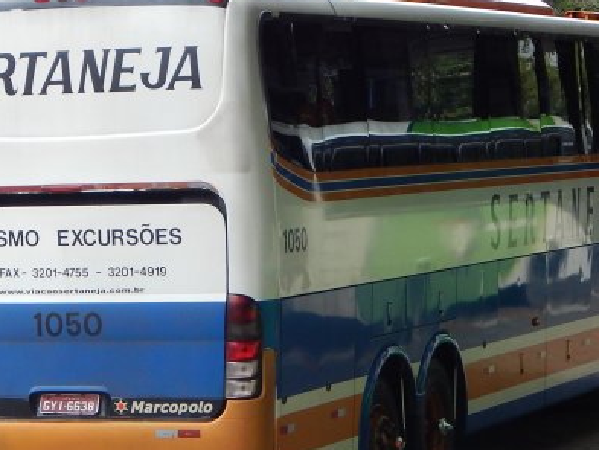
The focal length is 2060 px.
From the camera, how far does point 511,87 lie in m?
13.6

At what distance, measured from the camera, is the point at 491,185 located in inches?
521

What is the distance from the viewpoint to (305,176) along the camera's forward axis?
10652 mm

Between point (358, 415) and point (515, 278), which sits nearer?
point (358, 415)

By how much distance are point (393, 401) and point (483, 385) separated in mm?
1566

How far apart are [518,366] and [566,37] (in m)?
2.56

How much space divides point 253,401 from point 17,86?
79.5 inches

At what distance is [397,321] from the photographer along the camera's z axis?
464 inches

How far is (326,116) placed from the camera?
11.0 metres

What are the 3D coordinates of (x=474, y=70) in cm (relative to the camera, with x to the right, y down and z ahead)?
(111, -97, 1306)

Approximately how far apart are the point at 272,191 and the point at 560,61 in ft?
16.4

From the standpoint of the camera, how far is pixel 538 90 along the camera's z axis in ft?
46.4

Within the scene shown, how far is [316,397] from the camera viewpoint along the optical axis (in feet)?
35.1

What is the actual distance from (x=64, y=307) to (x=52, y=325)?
118 millimetres

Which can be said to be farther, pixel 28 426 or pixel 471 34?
pixel 471 34

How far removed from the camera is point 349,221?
11.2 m

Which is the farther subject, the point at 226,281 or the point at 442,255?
the point at 442,255

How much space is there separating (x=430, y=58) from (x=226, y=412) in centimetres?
320

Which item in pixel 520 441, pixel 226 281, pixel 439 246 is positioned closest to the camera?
pixel 226 281

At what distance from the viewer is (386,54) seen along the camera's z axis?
38.8 feet

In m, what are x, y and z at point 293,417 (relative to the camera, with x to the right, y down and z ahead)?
(-0.03, 0.97, 10.44)

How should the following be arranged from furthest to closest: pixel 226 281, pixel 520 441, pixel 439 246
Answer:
pixel 520 441
pixel 439 246
pixel 226 281

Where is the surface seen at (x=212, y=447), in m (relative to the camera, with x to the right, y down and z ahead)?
(-0.43, 1.09, 10.10)
